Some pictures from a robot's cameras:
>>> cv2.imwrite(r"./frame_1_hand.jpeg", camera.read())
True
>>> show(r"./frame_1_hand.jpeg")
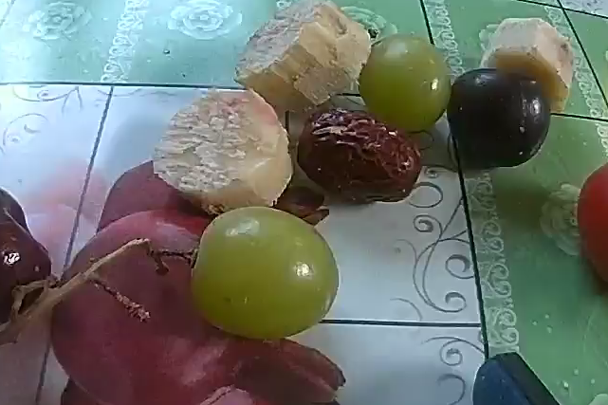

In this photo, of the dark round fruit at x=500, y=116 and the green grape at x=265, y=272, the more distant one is the dark round fruit.
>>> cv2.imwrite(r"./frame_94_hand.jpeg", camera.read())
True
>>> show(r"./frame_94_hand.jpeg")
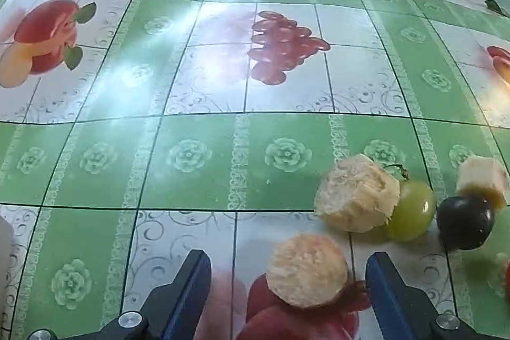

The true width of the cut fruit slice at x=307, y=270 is three centimetres.
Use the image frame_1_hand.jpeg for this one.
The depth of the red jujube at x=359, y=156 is thirteen centimetres.
